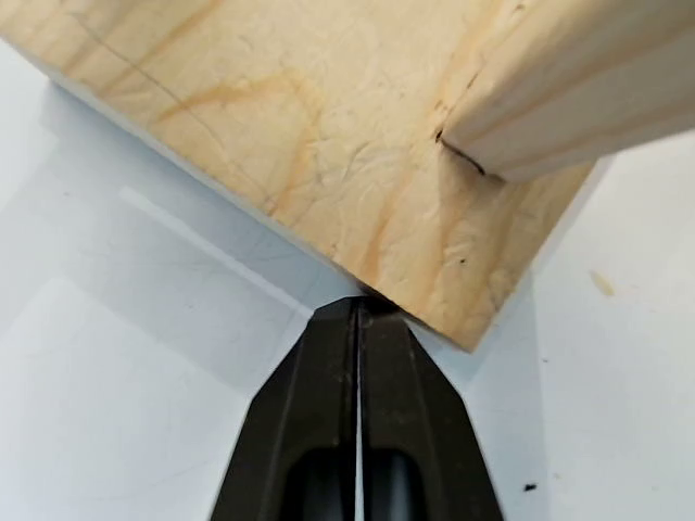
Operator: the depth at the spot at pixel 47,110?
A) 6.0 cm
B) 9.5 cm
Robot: B
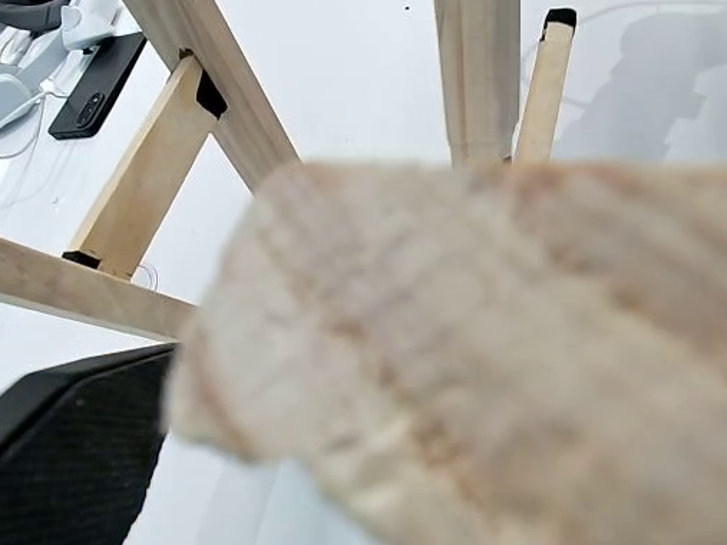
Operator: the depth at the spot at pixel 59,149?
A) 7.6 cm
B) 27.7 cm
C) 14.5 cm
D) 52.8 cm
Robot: D
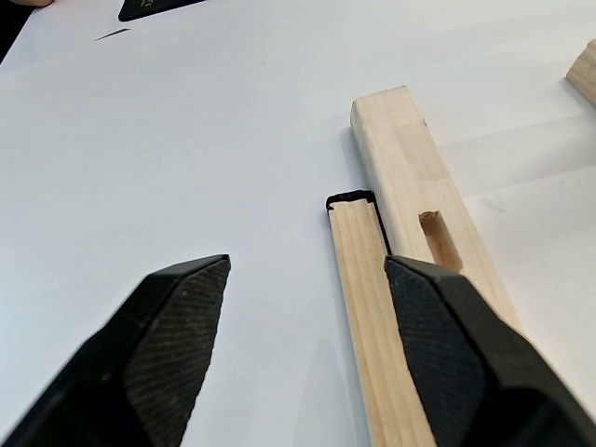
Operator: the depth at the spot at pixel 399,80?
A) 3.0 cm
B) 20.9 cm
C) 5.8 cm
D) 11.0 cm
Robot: B
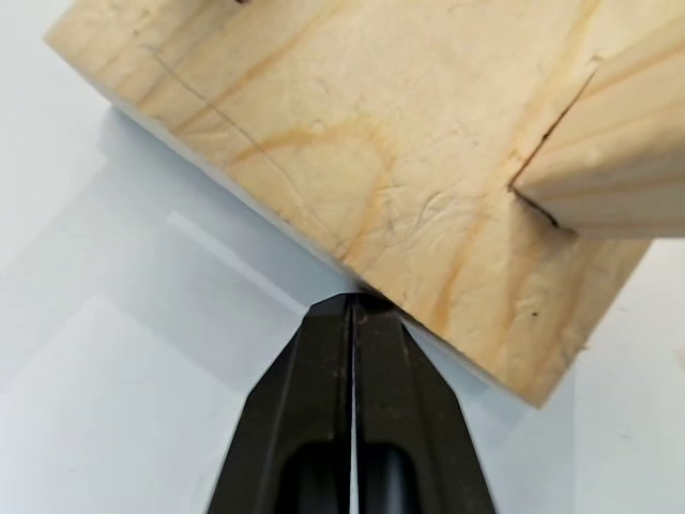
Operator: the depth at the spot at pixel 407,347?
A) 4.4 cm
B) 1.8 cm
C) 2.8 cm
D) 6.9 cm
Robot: D
